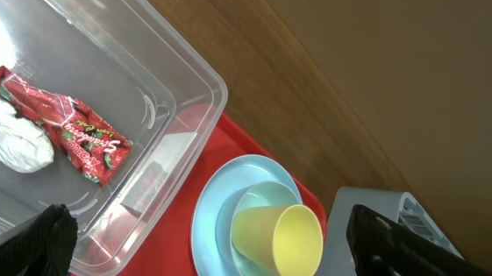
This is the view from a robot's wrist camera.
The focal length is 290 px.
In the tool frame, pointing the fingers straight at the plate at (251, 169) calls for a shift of 2.1 inches right and 6.2 inches down.
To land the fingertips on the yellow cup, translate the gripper 2.5 inches right, 5.8 inches down and 5.1 inches forward.
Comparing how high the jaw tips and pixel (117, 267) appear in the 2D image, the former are higher.
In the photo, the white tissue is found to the left of the gripper.
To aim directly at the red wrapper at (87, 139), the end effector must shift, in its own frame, down.
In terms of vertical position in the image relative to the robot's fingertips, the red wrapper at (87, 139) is further up.
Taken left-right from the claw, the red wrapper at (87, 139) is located 4.7 inches left.
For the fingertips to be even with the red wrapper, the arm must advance 6.4 inches.
